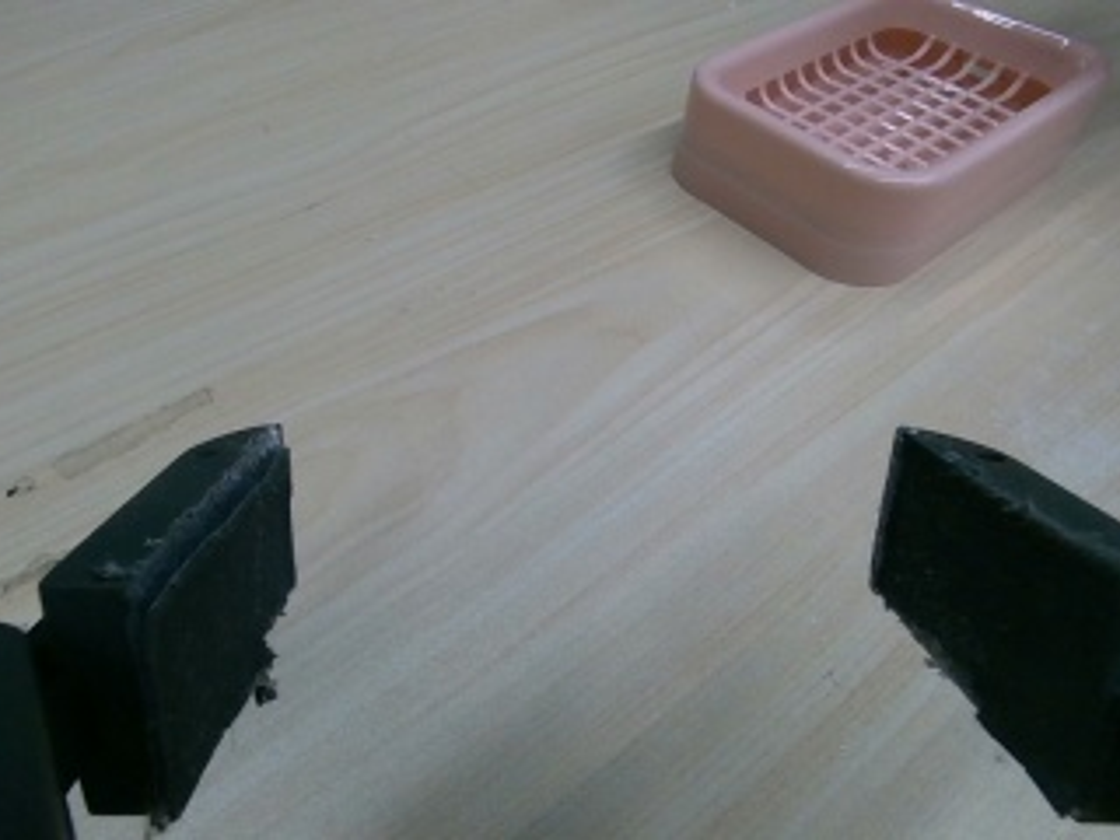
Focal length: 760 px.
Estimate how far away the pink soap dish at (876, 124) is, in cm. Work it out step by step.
Actual size ≈ 11.2 cm
Edges: (695, 73), (1030, 185)
Apparent size = √((1030 - 695)² + (185 - 73)²) = 353 px
Distance from the camera = focal length · actual size / apparent size = 760 · 11.2 / 353 = 24.1 cm
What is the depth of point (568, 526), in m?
0.172
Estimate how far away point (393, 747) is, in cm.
14.3
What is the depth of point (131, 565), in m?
0.065
